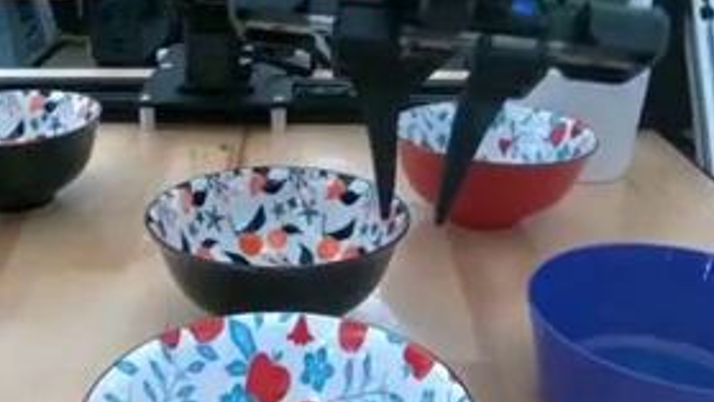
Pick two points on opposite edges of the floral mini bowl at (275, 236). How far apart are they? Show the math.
True span ≈ 11.5 cm
Opposite edges: (157, 240), (397, 240)
Apparent span = 397 - 157 = 240 px
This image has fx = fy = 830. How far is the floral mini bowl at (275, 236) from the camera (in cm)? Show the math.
Distance = focal length · true span / apparent span = 830 · 11.5 / 240 = 39.8 cm
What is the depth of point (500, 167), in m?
0.45
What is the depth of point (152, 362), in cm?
28.6
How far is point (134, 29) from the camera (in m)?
2.29
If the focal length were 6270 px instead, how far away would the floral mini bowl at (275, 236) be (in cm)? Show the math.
Distance = focal length · true span / apparent span = 6270 · 11.5 / 240 = 300.4 cm
